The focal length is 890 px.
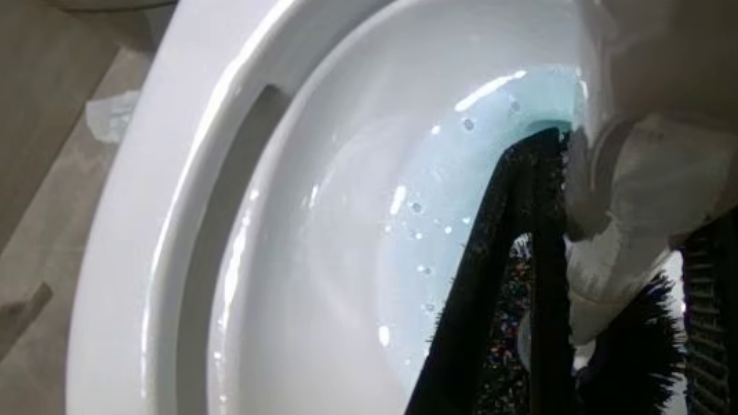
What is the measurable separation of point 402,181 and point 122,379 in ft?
0.702

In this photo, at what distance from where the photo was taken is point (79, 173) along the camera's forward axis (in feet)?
3.213

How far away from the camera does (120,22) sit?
698mm

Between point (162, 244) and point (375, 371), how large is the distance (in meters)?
0.168

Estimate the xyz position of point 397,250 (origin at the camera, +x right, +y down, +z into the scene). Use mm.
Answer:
(22, 28, 590)

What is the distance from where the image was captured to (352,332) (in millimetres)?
572

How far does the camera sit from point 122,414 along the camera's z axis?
45.9cm

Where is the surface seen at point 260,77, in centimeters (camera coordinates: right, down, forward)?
(-5.4, -6.9, 48.9)

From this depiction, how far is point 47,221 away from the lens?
978 millimetres

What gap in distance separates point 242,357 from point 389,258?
11.8 centimetres

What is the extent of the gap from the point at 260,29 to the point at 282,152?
3.26 inches

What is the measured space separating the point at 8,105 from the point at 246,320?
0.474 meters

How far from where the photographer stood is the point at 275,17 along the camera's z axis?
473 mm

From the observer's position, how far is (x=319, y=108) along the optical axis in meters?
0.537

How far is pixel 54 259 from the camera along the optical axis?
969 mm

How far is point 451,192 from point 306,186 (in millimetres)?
101

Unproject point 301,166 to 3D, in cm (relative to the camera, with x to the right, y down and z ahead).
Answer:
(-3.7, -2.5, 54.7)

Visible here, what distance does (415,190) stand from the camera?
0.592 m
